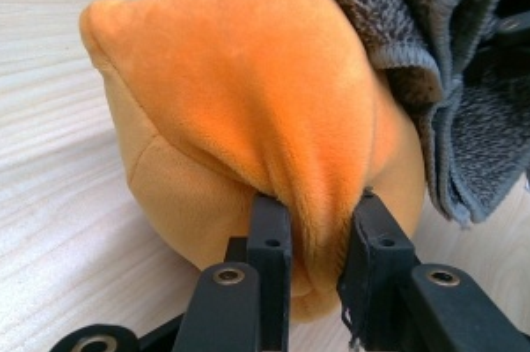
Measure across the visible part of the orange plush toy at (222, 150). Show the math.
Real size: about 7.5 cm
Edge pixels: (140, 201), (366, 62)
Size in pixels = sqrt((366 - 140)^2 + (201 - 62)^2) = 265 px
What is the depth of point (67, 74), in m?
0.23
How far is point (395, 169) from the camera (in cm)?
10.8
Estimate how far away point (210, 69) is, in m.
0.10
